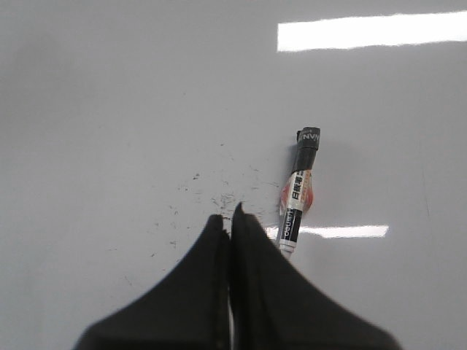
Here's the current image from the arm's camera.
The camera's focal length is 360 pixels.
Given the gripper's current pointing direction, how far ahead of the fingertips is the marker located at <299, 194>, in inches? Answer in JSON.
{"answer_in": 7.5}
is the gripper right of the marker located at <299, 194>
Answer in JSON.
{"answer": false}
